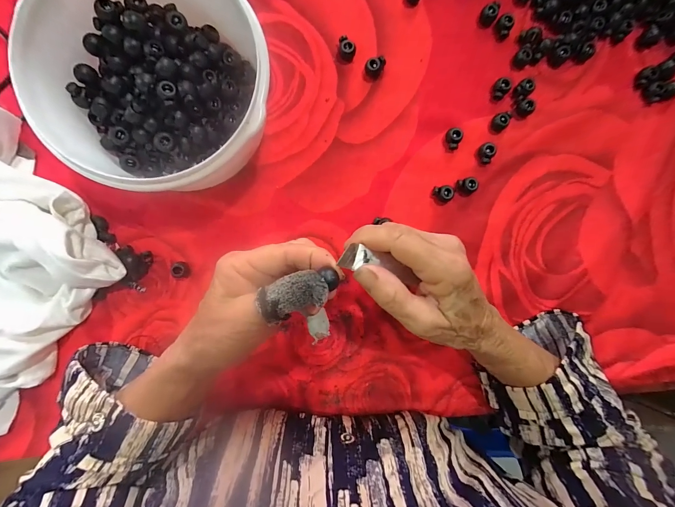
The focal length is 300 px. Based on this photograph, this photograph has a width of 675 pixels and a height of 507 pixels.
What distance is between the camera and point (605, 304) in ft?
0.955

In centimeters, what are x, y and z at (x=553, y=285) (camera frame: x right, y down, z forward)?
(21.0, 3.1, 29.0)

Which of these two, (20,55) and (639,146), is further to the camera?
(639,146)

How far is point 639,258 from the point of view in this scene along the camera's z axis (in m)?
0.299

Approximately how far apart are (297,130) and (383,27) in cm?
12.8

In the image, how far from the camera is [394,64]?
11.13 inches

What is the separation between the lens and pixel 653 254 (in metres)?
0.303

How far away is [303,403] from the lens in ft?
0.913

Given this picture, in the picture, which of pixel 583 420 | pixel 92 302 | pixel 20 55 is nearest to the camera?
pixel 20 55

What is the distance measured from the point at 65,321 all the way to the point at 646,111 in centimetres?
57.5

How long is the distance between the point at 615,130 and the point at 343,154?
27.3cm

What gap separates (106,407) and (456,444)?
284 mm

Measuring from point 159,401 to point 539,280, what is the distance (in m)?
0.343

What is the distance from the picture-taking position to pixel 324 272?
190 mm

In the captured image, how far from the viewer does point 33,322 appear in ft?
0.783

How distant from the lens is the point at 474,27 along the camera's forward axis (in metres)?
0.288

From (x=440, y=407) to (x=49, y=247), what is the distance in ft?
1.149

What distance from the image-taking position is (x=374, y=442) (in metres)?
0.236

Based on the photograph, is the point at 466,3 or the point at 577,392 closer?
the point at 577,392

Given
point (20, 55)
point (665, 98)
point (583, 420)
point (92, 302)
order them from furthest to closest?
point (665, 98) > point (92, 302) > point (583, 420) > point (20, 55)

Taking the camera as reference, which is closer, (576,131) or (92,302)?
(92,302)

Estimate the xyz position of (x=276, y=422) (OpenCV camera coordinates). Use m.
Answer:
(-0.052, 0.143, 0.253)

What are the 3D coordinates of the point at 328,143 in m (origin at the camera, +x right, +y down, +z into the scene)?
(-0.008, -0.105, 0.286)
